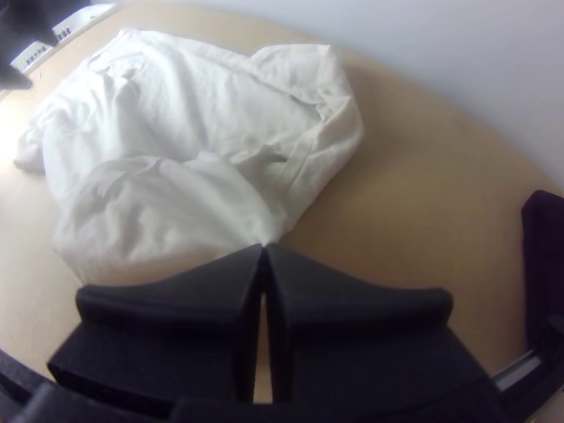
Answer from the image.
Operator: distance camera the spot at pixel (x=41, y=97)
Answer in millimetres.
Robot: Its depth is about 340 millimetres.
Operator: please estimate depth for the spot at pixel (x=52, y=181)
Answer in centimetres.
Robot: About 24.1 centimetres from the camera.
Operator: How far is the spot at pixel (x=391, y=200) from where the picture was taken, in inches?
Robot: Roughly 10.4 inches.
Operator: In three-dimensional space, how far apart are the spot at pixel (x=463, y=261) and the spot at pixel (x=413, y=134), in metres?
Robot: About 0.169 metres apart.
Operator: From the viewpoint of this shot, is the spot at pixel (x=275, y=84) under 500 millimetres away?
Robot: yes
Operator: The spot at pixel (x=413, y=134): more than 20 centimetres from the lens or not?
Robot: yes
